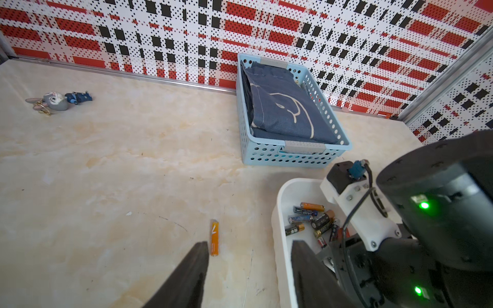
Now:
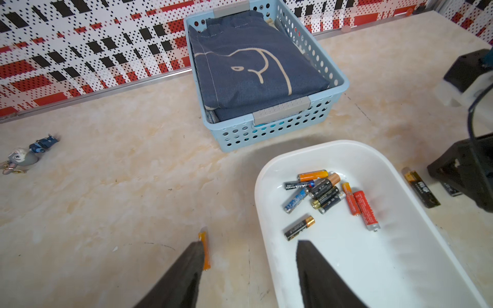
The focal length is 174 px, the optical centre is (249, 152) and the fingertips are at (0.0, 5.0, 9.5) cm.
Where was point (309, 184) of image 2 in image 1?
[313, 214]
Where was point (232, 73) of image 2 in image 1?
[276, 107]
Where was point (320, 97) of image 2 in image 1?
[332, 147]
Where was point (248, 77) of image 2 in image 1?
[287, 114]
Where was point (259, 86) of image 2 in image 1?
[293, 124]
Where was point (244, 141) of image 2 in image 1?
[264, 161]
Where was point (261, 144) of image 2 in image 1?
[274, 168]
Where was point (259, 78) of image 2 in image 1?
[294, 119]
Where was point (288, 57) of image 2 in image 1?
[312, 112]
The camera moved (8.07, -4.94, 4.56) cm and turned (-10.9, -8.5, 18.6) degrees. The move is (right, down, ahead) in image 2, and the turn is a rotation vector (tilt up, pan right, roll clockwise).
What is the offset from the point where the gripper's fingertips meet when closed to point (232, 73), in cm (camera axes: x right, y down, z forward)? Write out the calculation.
In image 1: (276, 107)
Lens distortion: small
Corrected for the turn = (276, 107) rotated by (10.9, 8.5, -18.6) degrees = (283, 56)
Parallax in x = 283 - 232 = 51 px
Pixels from centre = 283 - 249 = 34 px
Depth = (focal length · move right - pixels from centre · move ahead) / parallax = (174 · 8.07 - 34 · 4.56) / 51 = (1404.18 - 155.04) / 51 = 1249.14 / 51 = 24.5 cm
Right of the camera ≈ -2.3 cm
Down from the camera ≈ -10.5 cm
Offset = (right, down, depth) - fingertips = (-2.3, -10.5, 24.5) - (0.0, 5.0, 9.5) = (-2.3, -15.5, 15.0) cm
Between the fingers? no
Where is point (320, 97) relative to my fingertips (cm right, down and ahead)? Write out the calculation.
In image 1: (332, 147)
Lens distortion: small
Corrected for the turn = (332, 147) rotated by (10.9, 8.5, -18.6) degrees = (358, 77)
Parallax in x = 358 - 320 = 38 px
Pixels from centre = 358 - 249 = 109 px
Depth = (focal length · move right - pixels from centre · move ahead) / parallax = (174 · 8.07 - 109 · 4.56) / 38 = (1404.18 - 497.04) / 38 = 907.14 / 38 = 23.9 cm
Right of the camera ≈ 9.7 cm
Down from the camera ≈ -7.0 cm
Offset = (right, down, depth) - fingertips = (9.7, -7.0, 23.9) - (0.0, 5.0, 9.5) = (9.7, -12.0, 14.4) cm
Between the fingers? no
